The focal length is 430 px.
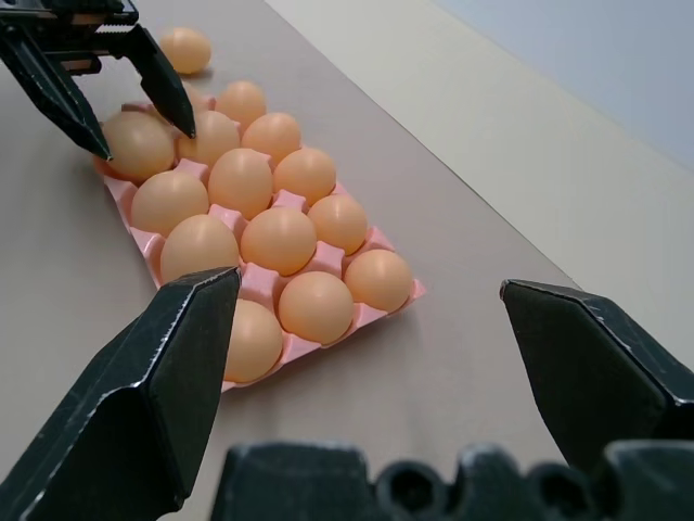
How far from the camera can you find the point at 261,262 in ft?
0.755

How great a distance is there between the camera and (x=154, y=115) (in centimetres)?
27.8

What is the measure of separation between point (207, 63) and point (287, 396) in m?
0.341

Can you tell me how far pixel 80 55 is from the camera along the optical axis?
25.5 centimetres

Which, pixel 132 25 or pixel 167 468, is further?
pixel 132 25

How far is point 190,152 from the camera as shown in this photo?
0.896 feet

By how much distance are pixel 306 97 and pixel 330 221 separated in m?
0.232

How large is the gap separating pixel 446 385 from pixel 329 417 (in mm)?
70

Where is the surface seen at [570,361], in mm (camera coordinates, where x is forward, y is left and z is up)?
(75, -40, -18)

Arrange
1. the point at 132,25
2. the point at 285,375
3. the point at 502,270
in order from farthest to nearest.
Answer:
the point at 502,270, the point at 132,25, the point at 285,375

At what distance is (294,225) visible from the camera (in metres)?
0.236

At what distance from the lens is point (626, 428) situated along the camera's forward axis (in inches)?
2.47

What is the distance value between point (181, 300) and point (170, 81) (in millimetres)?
245

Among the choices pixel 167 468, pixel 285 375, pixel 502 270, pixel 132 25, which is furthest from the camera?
pixel 502 270

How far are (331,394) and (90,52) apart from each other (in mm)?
251

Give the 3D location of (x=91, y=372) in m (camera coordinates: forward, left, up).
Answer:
(0.058, 0.034, -0.016)

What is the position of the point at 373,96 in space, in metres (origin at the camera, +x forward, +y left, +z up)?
(0.469, -0.035, 0.180)

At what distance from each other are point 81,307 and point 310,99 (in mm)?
302

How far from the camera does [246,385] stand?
212 mm

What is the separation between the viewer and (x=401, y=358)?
9.58 inches

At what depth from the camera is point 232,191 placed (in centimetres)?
25.4

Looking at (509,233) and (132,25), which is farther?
(509,233)

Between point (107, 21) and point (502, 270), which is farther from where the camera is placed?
point (502, 270)
